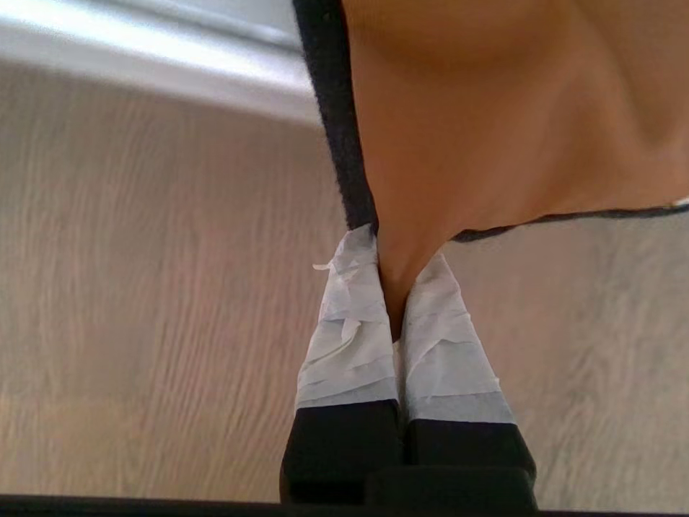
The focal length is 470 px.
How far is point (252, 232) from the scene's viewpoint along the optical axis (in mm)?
345

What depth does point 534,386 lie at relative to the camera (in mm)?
449

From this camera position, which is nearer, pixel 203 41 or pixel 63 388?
pixel 203 41

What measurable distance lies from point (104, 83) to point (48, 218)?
9.3cm

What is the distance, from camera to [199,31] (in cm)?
24.0

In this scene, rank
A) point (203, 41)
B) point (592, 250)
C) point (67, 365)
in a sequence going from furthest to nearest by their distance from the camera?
1. point (592, 250)
2. point (67, 365)
3. point (203, 41)

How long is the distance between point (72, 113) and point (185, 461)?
0.876 ft

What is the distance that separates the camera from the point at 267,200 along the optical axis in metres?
0.343

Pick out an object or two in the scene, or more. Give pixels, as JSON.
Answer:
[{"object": "cushion", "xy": [527, 107]}]

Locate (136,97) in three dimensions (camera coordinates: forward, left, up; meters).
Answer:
(0.301, 0.132, 0.102)

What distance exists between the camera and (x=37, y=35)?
0.729 ft

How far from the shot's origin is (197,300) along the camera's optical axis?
1.130ft

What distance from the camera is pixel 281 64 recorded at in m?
0.258

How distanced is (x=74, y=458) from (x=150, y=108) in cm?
25.9

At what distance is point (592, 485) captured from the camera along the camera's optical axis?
0.502 metres

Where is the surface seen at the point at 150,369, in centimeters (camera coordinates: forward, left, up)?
(34.6, 14.3, -8.2)

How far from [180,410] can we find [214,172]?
18.3cm

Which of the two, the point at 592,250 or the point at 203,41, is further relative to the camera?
the point at 592,250
